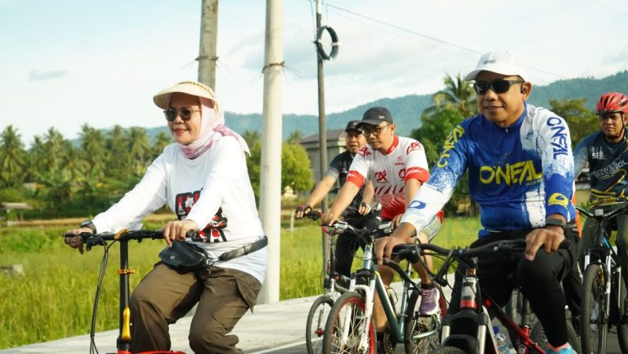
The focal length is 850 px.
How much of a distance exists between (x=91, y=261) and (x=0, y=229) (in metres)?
38.4

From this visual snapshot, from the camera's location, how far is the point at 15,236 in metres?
55.6

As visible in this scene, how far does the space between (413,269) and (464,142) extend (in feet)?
11.4

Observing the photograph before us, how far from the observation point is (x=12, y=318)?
43.4ft

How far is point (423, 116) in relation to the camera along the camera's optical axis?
7812 centimetres

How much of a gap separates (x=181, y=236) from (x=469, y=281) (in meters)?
1.33

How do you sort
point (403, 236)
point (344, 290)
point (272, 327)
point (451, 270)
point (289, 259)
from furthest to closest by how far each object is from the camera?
point (289, 259) > point (451, 270) > point (272, 327) > point (344, 290) > point (403, 236)

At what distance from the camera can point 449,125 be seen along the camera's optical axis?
71.1 m

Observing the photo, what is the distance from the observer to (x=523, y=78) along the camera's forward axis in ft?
13.5

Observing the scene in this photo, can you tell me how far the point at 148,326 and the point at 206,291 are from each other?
1.15ft

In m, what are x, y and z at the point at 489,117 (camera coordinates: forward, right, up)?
(4.14, 0.85, 0.29)

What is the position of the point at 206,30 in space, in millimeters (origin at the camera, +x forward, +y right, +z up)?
(11367, -1443, 1957)

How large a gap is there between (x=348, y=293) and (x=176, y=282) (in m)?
1.76

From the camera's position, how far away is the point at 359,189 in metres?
7.69

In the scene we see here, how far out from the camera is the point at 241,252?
4.48 metres

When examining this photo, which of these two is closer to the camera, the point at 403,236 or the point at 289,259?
the point at 403,236

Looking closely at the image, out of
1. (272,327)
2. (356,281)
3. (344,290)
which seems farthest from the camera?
(272,327)

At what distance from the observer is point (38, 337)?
37.9ft

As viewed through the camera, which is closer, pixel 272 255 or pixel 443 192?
pixel 443 192

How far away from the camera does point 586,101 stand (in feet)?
226

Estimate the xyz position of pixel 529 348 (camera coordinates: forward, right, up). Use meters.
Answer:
(4.00, 1.01, -0.81)

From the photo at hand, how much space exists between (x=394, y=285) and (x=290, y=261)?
9773 mm

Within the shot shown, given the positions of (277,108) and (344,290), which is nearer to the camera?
(344,290)
